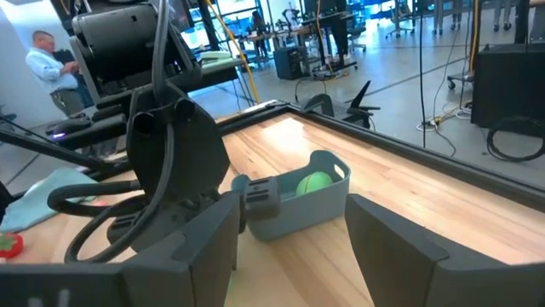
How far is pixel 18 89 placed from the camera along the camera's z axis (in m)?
4.389

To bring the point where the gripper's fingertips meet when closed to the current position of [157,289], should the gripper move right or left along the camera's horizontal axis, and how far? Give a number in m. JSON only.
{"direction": "left", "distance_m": 0.028}

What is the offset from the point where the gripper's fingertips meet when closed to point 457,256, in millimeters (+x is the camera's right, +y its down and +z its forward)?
(30, 3, -50)

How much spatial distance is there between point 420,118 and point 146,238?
9.010 feet

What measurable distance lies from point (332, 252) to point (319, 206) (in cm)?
5.9

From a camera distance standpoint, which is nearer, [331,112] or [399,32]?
[331,112]

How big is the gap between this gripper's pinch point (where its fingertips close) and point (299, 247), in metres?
0.250

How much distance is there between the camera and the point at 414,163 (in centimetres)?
44.8

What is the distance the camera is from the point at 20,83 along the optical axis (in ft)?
14.365

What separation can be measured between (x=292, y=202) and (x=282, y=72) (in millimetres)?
4570

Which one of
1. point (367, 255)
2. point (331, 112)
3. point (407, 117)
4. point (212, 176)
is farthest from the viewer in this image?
point (407, 117)

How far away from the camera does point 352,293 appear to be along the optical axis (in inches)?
10.58

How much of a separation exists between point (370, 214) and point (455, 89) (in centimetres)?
353.6

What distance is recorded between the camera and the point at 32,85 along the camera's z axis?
4.438 m

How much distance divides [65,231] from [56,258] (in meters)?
0.081

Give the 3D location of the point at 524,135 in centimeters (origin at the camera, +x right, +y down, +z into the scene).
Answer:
(176.8, -14.2, 189.7)

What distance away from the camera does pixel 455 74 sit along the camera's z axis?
3.182 meters

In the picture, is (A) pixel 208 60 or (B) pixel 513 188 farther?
(A) pixel 208 60

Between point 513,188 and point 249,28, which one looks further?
point 249,28

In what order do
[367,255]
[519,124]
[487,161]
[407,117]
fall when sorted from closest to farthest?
[367,255] → [487,161] → [519,124] → [407,117]

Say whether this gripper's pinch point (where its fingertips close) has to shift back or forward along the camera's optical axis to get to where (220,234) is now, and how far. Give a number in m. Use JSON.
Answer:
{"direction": "back", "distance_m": 0.033}

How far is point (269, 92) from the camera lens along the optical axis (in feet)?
13.391

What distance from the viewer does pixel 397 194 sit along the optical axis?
38.6 cm

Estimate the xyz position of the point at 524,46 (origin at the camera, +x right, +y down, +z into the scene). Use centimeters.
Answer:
(171.9, -73.4, 184.3)

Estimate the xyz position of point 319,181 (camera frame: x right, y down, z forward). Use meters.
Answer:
(0.070, 0.036, 0.387)

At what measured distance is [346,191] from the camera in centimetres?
35.9

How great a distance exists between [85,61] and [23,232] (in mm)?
525
